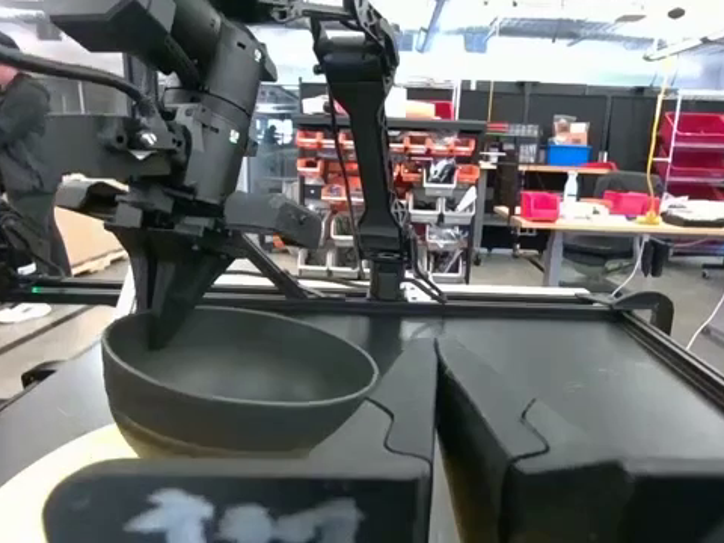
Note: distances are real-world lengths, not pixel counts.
The direct distance between the spot at (309, 343) and the spot at (569, 346) works out to 44 cm.
In this image, the depth of the spot at (585, 362) is roughly 60 cm.
The distance from the camera to the spot at (569, 346) is 65 cm.
The z-distance from the camera to the spot at (543, 225) is 235 cm.
